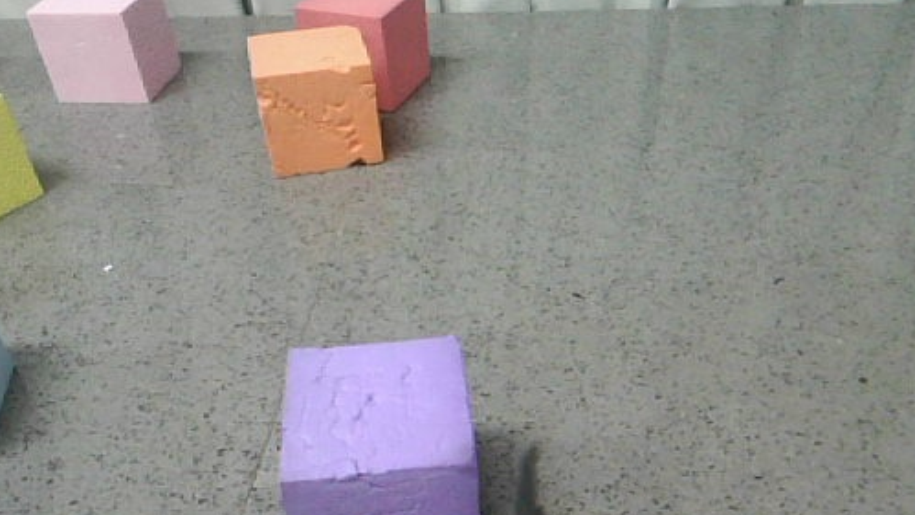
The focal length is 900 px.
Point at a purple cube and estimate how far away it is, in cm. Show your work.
Position in the image: (378, 470)
Opposite edges: (281, 476), (475, 461)
Size in the image = √((475 - 281)² + (476 - 461)²) = 195 px
Real size ≈ 5.7 cm
Depth = focal length × real size / size in the image = 900 × 5.7 / 195 = 26.3 cm
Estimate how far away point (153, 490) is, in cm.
34.0
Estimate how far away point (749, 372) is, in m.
0.376
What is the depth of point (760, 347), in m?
0.388
